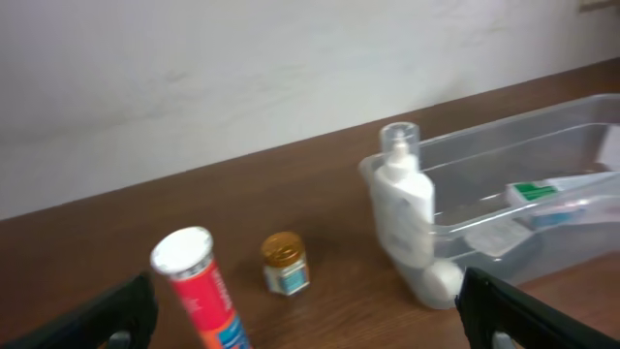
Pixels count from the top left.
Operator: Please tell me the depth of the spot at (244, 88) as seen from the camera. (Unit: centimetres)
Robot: 57.2 cm, roughly.
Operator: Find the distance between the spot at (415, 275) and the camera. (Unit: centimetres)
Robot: It's roughly 28.7 cm from the lens.
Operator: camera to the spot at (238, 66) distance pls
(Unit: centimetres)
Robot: It's 55.3 cm away.
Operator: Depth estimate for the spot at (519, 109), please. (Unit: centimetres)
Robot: Its depth is about 61.6 cm.
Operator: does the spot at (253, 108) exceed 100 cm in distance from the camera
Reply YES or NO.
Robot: NO
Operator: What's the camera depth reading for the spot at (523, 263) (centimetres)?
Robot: It's 27.8 cm away.
